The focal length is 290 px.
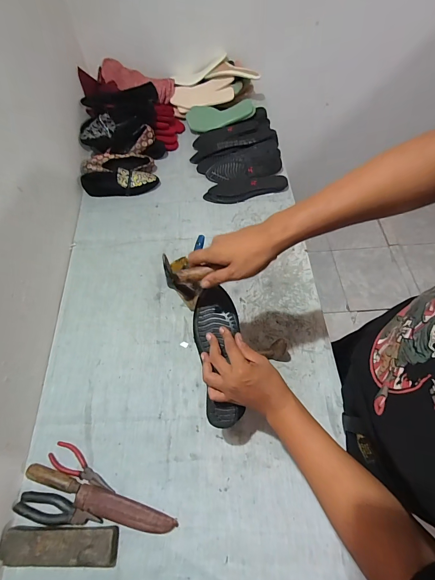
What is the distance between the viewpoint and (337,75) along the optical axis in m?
1.370

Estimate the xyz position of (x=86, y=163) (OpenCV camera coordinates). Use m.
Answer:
(-0.442, -0.427, 0.973)

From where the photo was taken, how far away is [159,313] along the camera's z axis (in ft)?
2.469

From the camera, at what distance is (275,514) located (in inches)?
21.20

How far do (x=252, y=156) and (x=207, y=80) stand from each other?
0.416m

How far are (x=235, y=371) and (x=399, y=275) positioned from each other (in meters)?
1.608

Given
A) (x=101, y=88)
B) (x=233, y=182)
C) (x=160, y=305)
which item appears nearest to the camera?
(x=160, y=305)

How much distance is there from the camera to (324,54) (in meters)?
1.259

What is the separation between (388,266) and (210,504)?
165.9cm

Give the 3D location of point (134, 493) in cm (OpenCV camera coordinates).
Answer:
(-16.3, 40.0, 55.7)

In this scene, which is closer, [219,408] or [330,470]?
[330,470]

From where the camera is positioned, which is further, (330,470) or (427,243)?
(427,243)

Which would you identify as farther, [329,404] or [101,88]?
[101,88]

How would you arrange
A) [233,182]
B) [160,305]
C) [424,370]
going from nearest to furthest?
[424,370], [160,305], [233,182]

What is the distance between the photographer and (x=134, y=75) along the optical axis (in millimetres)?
1127

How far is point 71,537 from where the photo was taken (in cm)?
50.5

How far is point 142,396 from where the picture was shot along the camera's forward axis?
65.0 cm

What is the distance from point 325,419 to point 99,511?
486 millimetres

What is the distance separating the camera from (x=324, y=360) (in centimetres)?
65.9

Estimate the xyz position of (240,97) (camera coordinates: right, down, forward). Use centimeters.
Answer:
(8.7, -73.8, 112.5)

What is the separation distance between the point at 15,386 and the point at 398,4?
1697mm

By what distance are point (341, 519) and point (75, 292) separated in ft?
2.419

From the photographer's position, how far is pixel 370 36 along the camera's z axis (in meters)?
1.216
